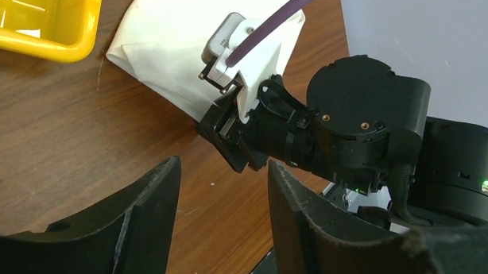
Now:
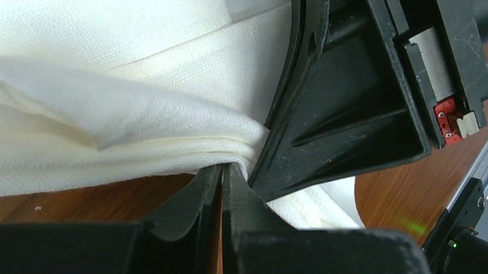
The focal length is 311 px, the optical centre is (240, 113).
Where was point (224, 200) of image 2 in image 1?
on the gripper
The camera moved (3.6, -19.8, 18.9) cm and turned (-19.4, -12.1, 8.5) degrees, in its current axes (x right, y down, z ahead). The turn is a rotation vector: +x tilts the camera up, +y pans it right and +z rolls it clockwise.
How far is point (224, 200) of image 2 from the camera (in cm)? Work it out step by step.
In image 1: it moves with the camera, so can't triangulate
Depth ≈ 9.4 cm
